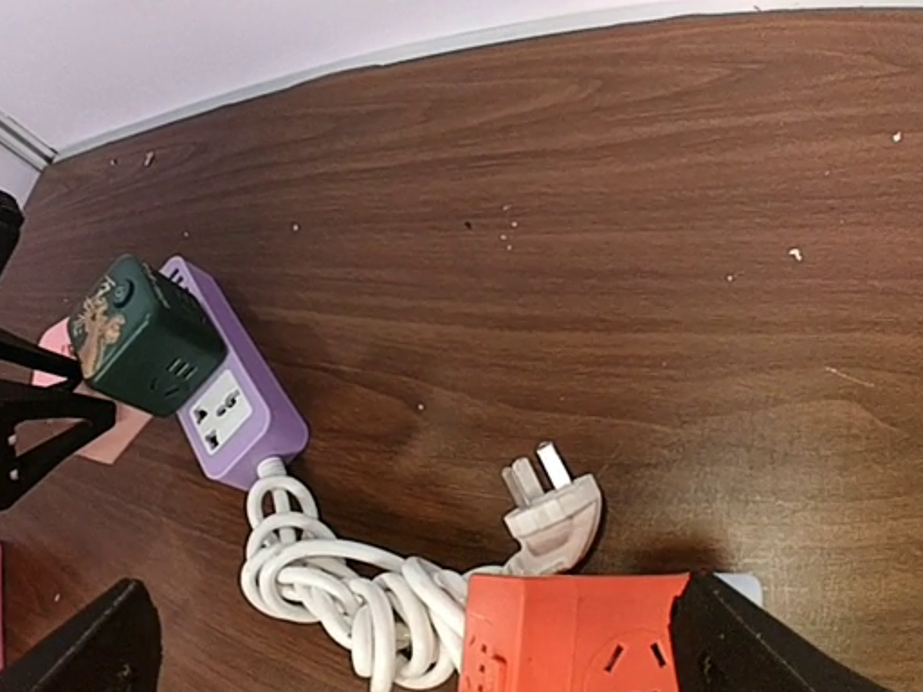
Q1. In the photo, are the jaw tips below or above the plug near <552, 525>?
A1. below

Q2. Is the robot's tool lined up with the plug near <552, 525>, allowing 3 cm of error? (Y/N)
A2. N

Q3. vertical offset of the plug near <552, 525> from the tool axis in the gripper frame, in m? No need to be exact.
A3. 0.06 m down

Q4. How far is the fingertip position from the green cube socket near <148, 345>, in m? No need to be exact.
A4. 0.22 m

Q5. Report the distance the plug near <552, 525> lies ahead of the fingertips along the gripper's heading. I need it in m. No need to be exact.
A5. 0.08 m

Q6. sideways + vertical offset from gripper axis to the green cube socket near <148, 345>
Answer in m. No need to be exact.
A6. 0.12 m to the left, then 0.04 m down

